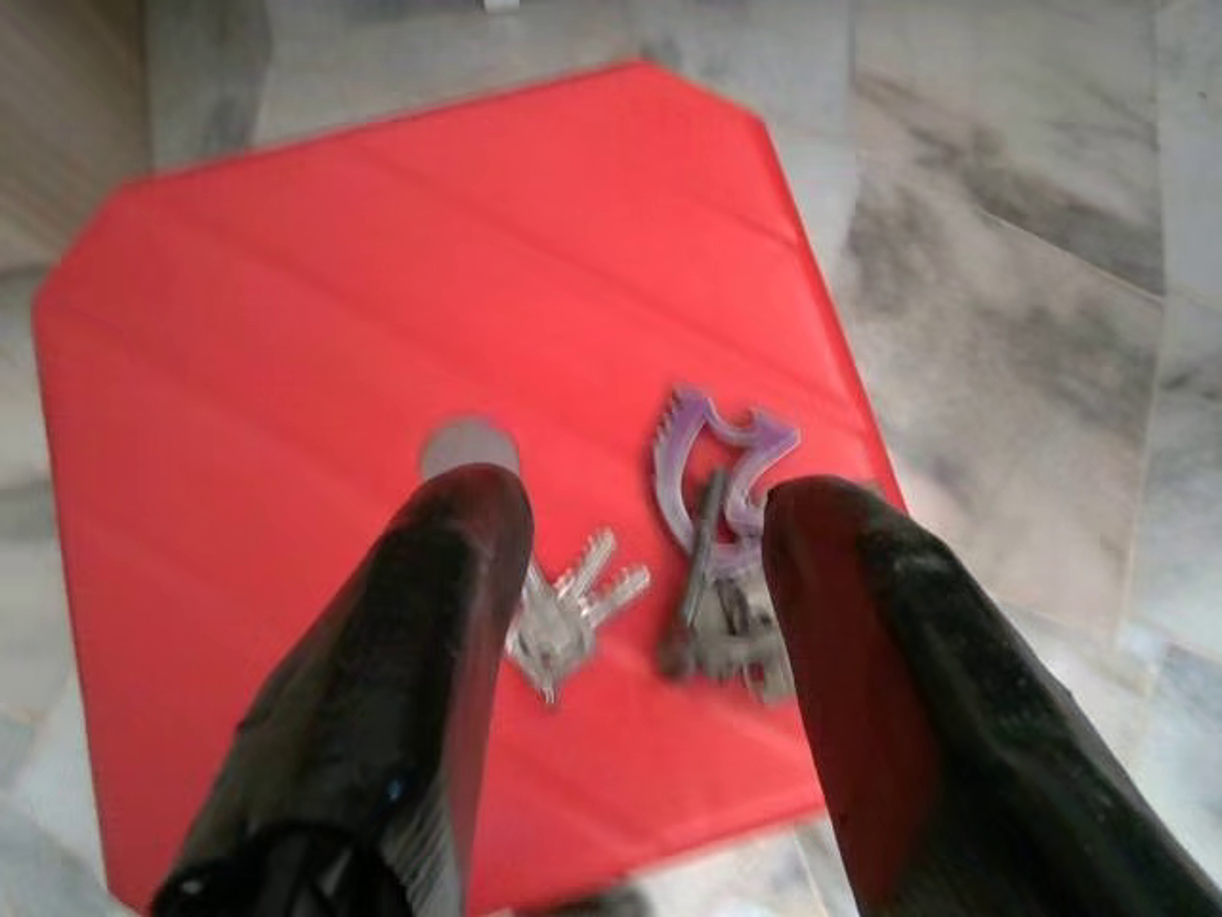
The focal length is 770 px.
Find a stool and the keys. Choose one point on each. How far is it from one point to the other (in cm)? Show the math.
Stool: at (289, 381), depth ~ 25.7 cm
Keys: at (573, 612), depth ~ 23.5 cm
Offset in the image plane ~ 12.1 cm
Depth offset = 25.7 - 23.5 = 2.2 cm
Straight-line distance = sqrt(offset in the image plane**2 + depth offset**2) = sqrt(12.1**2 + 2.2**2) = 12.3 cm
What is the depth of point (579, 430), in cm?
25.3
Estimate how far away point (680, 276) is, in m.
0.265
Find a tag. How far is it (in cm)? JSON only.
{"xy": [711, 459], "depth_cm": 25.0}
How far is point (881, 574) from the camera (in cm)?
7.0
